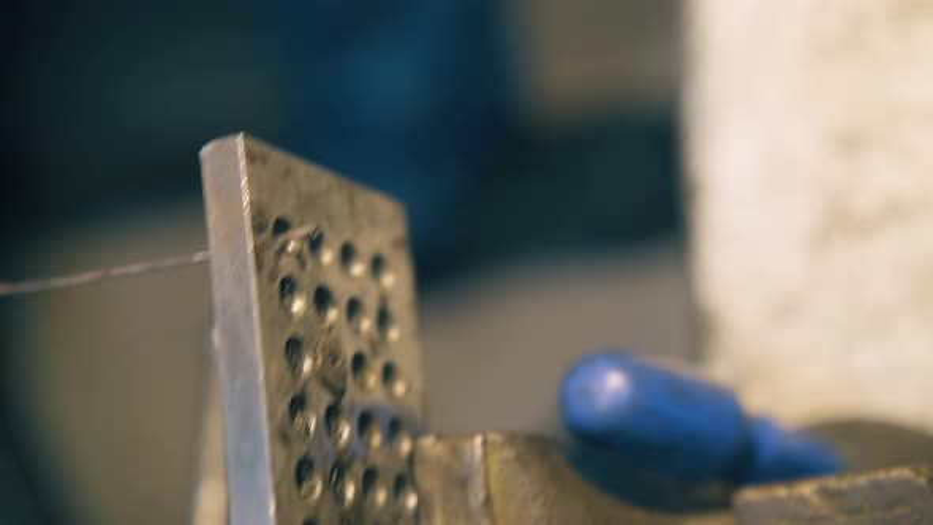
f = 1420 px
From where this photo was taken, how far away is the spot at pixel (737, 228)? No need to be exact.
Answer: Approx. 24 centimetres.
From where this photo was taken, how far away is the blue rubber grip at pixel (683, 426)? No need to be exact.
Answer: Approx. 19 centimetres.
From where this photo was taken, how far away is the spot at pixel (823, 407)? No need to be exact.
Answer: Approx. 23 centimetres.
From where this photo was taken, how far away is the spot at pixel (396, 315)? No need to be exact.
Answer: Approx. 18 centimetres.
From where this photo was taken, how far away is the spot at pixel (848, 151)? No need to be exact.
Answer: Approx. 24 centimetres.
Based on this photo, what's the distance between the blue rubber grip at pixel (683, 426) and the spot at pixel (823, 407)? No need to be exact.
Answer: Approx. 5 centimetres.
